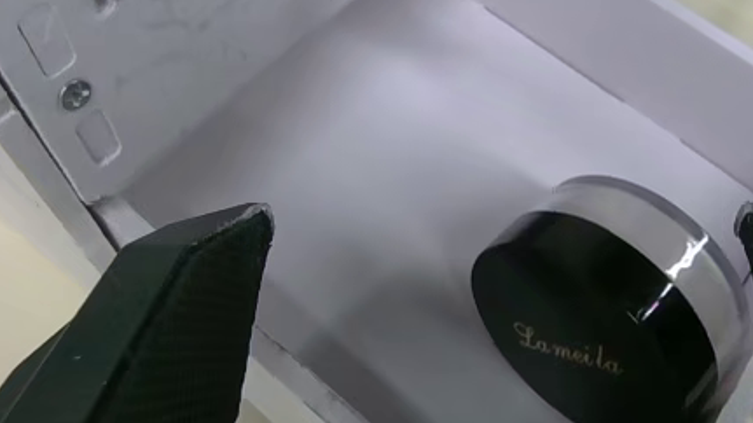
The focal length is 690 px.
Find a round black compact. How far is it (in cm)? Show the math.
Position in the image: (607, 296)
Endpoints: (524, 216), (709, 401)
Size in pixels = √((709 − 524)² + (401 − 216)²) = 262 px
Physical size ≈ 5.2 cm
Depth = focal length × physical size / size in pixels = 690 × 5.2 / 262 = 13.7 cm
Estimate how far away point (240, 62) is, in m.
0.136
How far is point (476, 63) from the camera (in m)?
0.225
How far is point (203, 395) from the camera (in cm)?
7.4
